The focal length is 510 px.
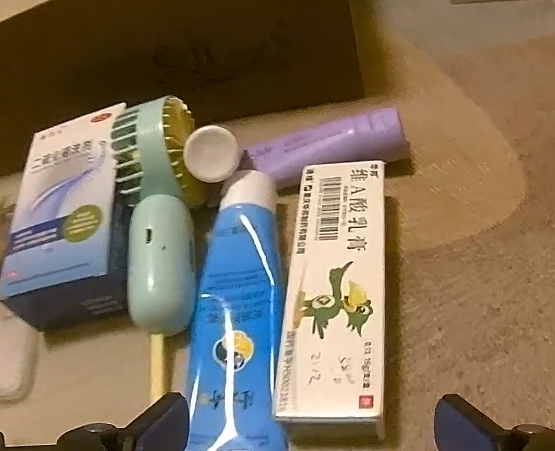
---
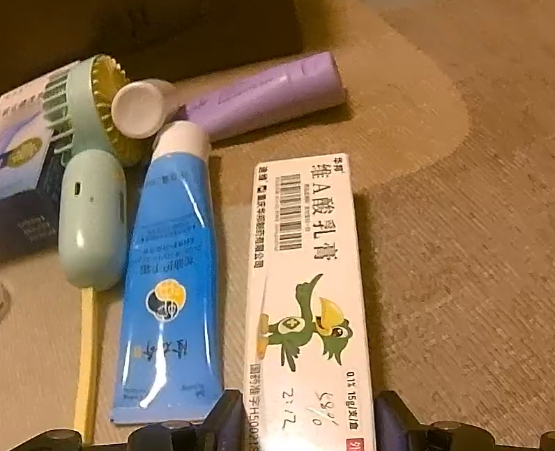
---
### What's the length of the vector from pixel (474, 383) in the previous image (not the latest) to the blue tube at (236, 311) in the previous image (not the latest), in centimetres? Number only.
10.5

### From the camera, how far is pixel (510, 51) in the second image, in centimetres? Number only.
27.5

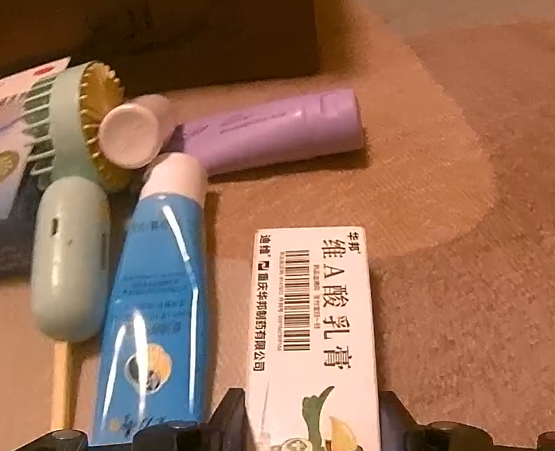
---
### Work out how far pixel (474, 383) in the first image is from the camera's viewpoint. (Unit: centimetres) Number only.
18.7

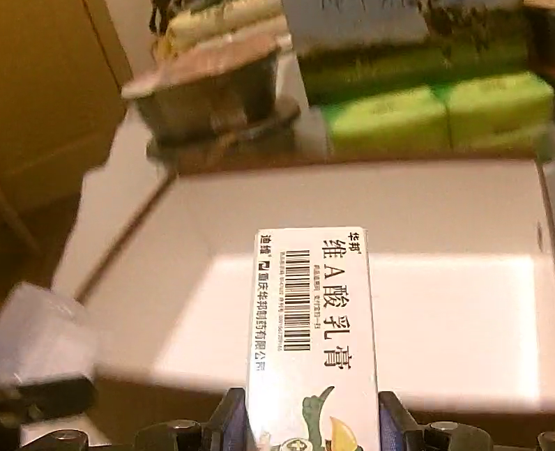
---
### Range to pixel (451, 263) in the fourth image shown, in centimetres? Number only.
47.1

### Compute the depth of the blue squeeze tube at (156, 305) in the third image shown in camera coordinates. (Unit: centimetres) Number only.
19.0

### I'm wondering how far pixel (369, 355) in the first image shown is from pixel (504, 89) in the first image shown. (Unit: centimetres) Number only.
21.3

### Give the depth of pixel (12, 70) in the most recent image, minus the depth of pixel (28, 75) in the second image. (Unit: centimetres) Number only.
142.0

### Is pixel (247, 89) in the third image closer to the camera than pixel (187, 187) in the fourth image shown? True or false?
true

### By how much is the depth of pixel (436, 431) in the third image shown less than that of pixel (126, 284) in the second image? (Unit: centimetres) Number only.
12.4

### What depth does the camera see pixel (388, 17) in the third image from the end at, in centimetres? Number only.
32.5

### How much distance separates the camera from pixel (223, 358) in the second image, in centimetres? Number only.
19.3

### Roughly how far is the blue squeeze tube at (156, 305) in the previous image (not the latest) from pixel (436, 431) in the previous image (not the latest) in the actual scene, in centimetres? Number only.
12.4

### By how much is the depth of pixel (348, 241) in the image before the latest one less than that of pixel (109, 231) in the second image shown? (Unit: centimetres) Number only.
6.1

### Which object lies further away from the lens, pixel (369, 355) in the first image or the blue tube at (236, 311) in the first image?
blue tube at (236, 311) in the first image

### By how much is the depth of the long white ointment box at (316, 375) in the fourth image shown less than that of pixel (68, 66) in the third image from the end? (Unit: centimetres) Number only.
15.4

